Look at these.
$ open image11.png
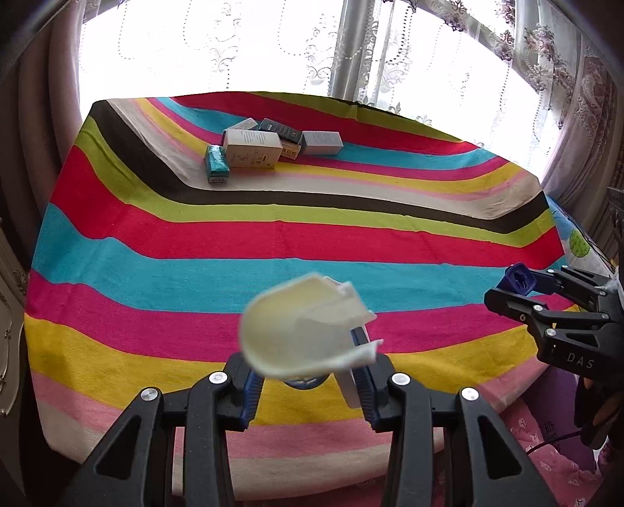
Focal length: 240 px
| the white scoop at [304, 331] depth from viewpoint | 0.091 metres |
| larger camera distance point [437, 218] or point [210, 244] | point [437, 218] |
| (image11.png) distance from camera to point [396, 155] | 0.503 metres |
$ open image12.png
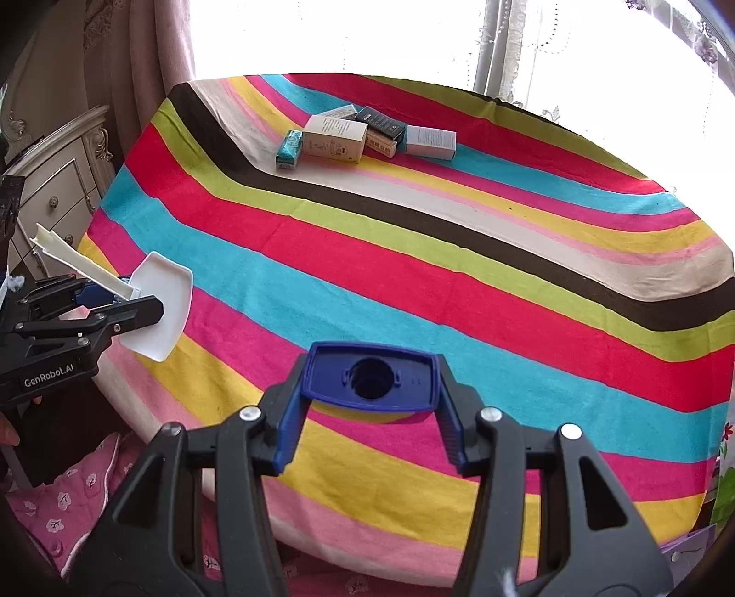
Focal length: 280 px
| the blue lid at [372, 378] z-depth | 0.103 metres |
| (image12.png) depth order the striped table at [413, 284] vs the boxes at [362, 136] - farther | the boxes |
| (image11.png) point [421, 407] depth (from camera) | 0.061 metres |
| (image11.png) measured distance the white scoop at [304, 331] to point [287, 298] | 0.015 metres |
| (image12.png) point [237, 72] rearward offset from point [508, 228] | 0.164 metres |
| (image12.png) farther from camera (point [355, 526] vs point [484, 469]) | point [355, 526] |
